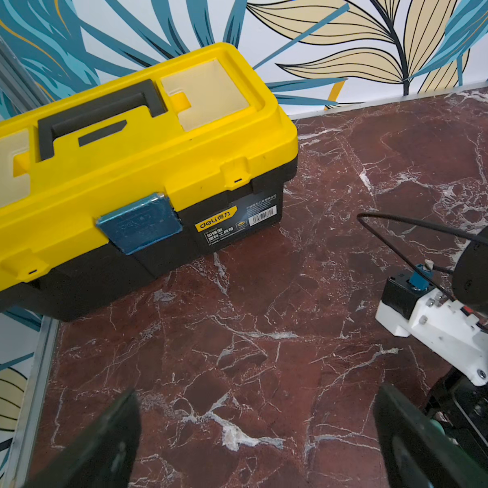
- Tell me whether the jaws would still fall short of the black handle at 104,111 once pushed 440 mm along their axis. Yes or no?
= no
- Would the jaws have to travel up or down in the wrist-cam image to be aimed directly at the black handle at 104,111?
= up
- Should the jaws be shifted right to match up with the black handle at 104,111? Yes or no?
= no
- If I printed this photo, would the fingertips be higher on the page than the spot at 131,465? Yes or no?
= yes
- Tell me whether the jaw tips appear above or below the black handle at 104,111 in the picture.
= below
